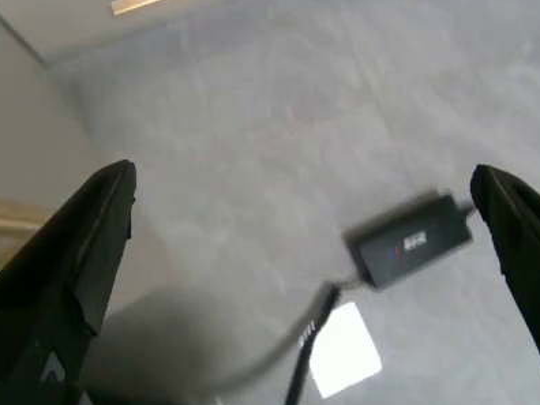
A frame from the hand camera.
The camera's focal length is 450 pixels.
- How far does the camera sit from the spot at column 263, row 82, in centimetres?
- 80.7 centimetres.
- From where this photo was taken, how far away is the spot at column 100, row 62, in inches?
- 30.8 inches.
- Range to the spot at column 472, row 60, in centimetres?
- 84.2 centimetres.
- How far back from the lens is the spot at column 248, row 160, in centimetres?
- 78.9 centimetres.
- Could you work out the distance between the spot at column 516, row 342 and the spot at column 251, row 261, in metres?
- 0.490 metres.
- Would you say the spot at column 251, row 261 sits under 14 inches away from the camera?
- No.
